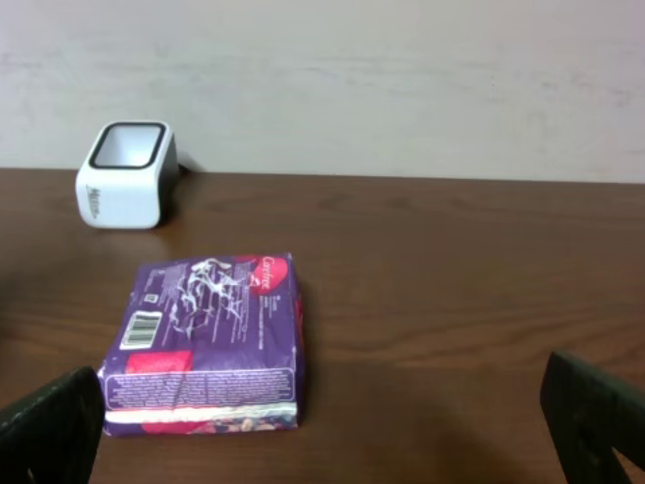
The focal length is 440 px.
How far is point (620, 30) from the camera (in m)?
0.503
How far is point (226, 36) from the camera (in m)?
0.519
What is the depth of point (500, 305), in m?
0.371
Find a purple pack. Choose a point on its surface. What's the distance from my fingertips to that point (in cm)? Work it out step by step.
Where the fingertips would meet: pixel (312, 400), depth: about 9.5 cm
Purple pack: pixel (202, 371), depth: about 24.3 cm
Ahead = object depth - fingertip depth = 24.3 - 9.5 = 14.8 cm
Right of the fingertips: about -6.2 cm
Down from the fingertips: about 3.8 cm
Total distance = sqrt(ahead^2 + right^2 + down^2) = sqrt(14.8^2 + (-6.2)^2 + 3.8^2) = 16.5 cm
